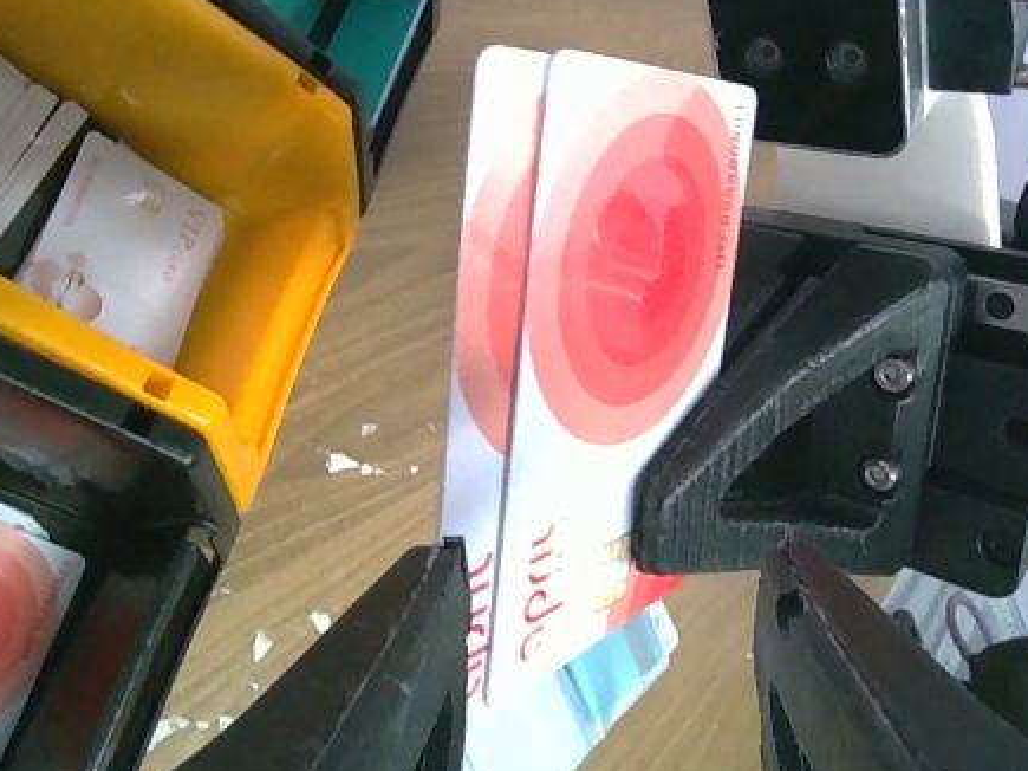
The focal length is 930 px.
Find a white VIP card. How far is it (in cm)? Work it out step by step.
Position in the image: (121, 256)
Endpoints: (53, 209), (203, 284)
Apparent span = sqrt((203 - 53)**2 + (284 - 209)**2) = 168 px
Physical span ~ 5.4 cm
Distance = focal length * physical span / apparent span = 930 * 5.4 / 168 = 29.9 cm
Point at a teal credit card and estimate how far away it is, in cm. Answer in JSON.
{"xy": [367, 48], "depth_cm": 38.2}
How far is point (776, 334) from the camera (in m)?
0.163
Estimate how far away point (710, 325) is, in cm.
14.9
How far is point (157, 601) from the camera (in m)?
0.249
